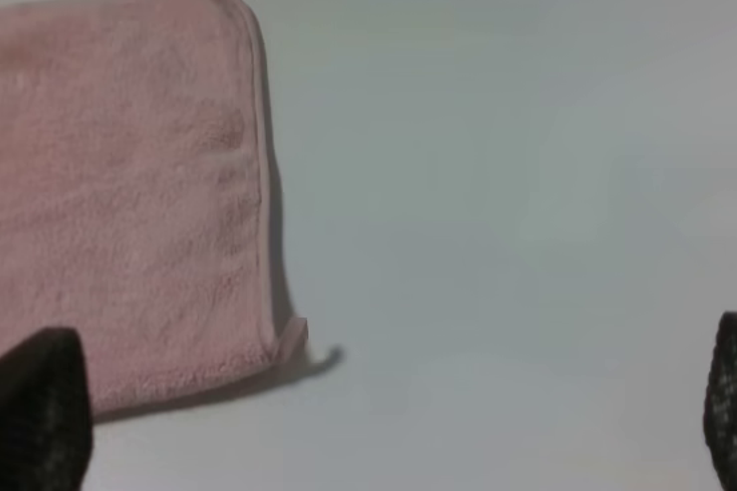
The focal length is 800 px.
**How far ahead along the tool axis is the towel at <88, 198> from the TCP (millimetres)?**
315

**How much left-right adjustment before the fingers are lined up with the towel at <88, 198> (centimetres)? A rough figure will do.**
16 to the left

